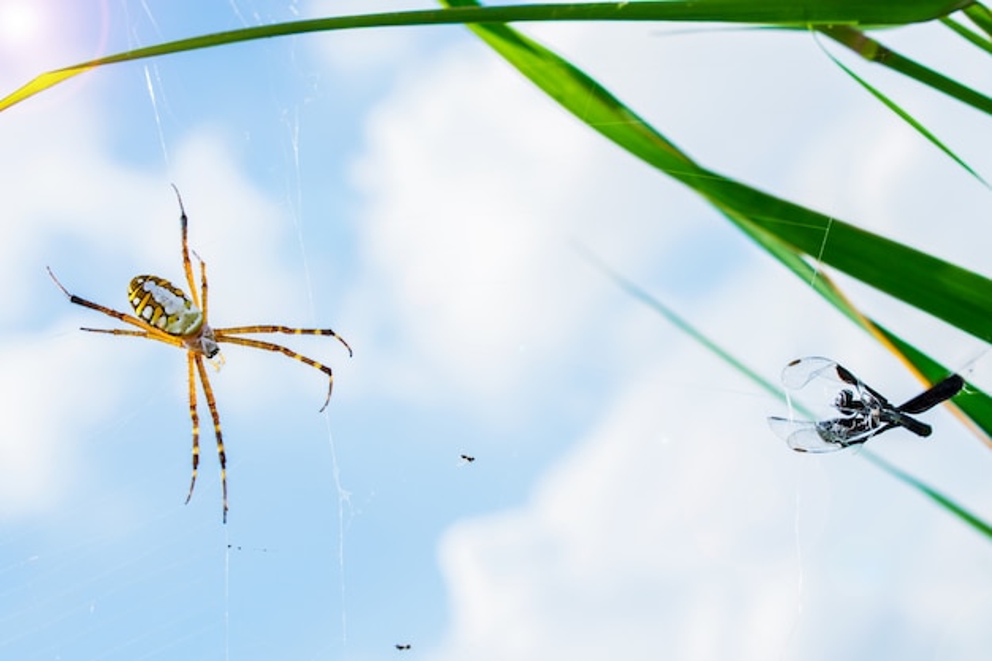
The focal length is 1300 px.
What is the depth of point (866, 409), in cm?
23.2
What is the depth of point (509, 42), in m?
0.215
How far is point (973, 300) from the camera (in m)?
0.187
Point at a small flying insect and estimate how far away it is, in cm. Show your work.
Position in the image: (851, 408)
Endpoints: (769, 419), (959, 392)
Apparent span = √((959 − 769)² + (419 − 392)²) = 192 px
Actual span ≈ 3.5 cm
Distance from the camera = focal length × actual span / apparent span = 1300 × 3.5 / 192 = 23.7 cm
